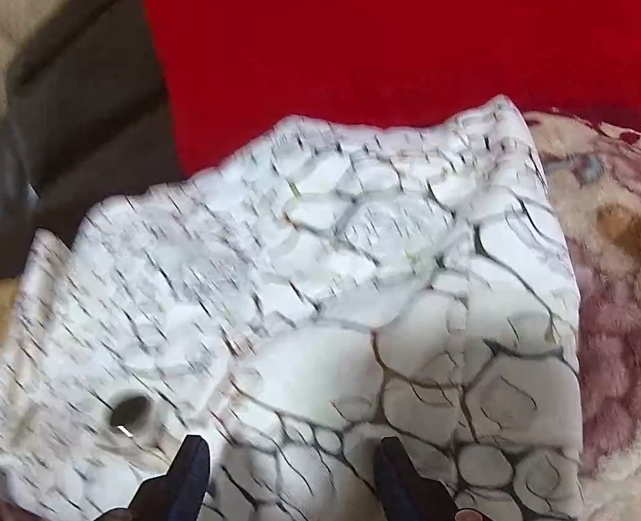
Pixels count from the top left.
The distance between the lens and pixel (x=387, y=436) is 11 centimeters.
In camera coordinates, pixel (x=483, y=283) has a depth of 14 centimeters.
From where the picture was taken, pixel (x=91, y=256) is about 31 centimeters away.
Depth-wise, of pixel (x=531, y=363) and pixel (x=217, y=241), the nearer is pixel (x=531, y=363).
